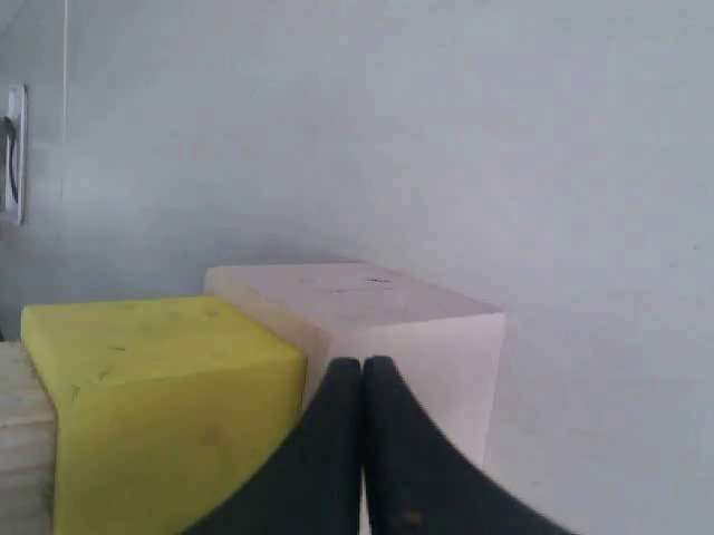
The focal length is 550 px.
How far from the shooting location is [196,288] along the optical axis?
0.415 m

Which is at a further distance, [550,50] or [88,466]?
[550,50]

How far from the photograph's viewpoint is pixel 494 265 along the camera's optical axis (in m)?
0.203

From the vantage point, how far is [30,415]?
122mm

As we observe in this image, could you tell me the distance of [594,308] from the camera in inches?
6.83

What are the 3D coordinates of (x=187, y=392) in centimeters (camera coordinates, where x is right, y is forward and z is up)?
(-4.0, 13.4, -3.6)

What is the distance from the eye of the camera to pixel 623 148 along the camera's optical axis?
0.166 meters

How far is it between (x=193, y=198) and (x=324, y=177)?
16.8 cm

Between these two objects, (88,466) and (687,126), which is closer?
(88,466)

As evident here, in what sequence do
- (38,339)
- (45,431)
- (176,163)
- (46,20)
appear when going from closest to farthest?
1. (45,431)
2. (38,339)
3. (176,163)
4. (46,20)

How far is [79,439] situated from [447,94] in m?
0.173

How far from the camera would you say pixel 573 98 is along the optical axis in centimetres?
17.9

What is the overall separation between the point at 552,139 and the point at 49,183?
2.742ft

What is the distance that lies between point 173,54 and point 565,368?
39.9 cm

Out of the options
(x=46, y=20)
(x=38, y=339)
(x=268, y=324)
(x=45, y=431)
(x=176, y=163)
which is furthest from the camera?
(x=46, y=20)

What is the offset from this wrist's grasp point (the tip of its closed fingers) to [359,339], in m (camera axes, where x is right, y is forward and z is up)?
(0.000, 0.037, 0.007)

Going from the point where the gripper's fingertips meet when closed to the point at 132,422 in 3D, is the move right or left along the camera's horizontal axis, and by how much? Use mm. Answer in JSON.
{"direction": "left", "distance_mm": 52}

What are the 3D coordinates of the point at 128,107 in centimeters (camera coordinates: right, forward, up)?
(-22.0, 54.1, 13.5)

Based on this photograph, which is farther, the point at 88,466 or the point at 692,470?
the point at 692,470

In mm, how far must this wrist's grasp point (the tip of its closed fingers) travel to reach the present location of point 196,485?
54

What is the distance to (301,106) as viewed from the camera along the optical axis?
303mm

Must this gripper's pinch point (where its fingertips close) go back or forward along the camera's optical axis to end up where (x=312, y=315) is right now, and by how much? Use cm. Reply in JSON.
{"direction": "forward", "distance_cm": 4.1}

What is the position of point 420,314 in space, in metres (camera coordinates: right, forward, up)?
(0.021, 0.179, -0.023)

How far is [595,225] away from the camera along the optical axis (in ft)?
0.568

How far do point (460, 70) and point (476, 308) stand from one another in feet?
0.304

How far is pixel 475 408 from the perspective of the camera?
0.655 feet

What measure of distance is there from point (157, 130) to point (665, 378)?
0.434m
